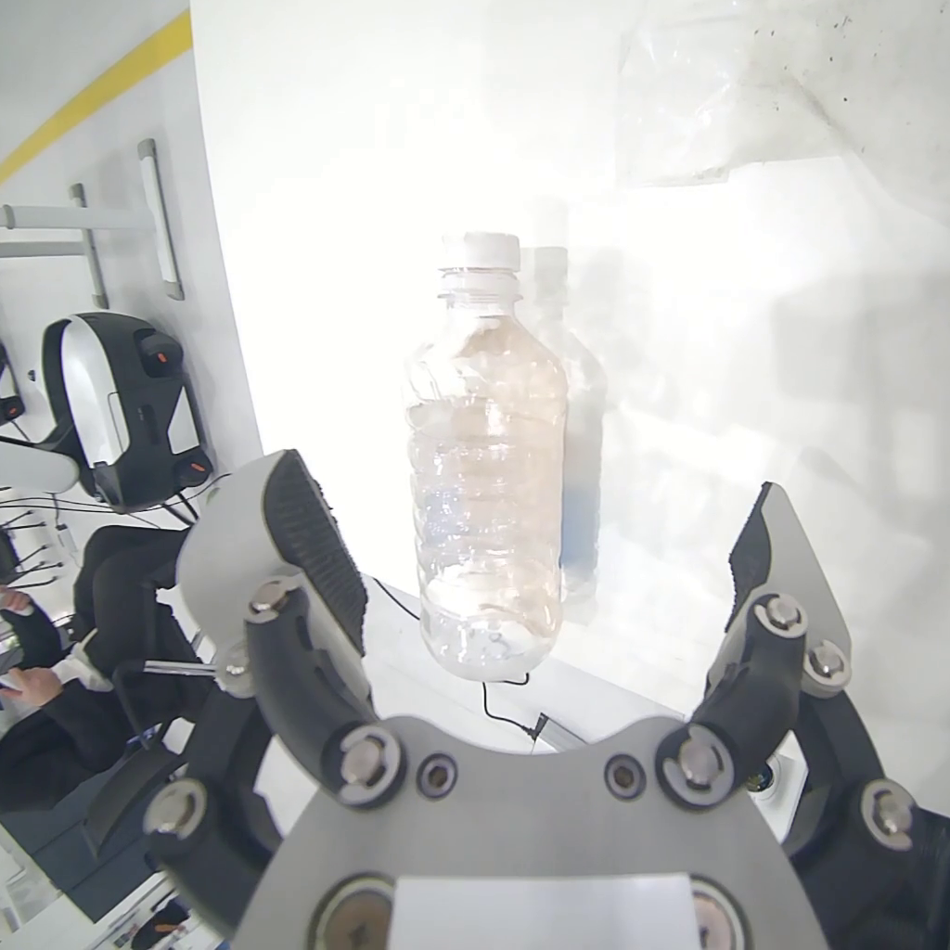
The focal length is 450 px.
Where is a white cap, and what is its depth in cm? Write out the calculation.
Pixel: (472, 250)
Opposite edges: (445, 250), (520, 252)
Apparent span = √((520 - 445)² + (252 - 250)²) = 75 px
Actual span ≈ 2.6 cm
Distance from the camera = focal length · actual span / apparent span = 450 · 2.6 / 75 = 15.6 cm
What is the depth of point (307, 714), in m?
0.066
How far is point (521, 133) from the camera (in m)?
0.167
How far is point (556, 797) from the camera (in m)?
0.057
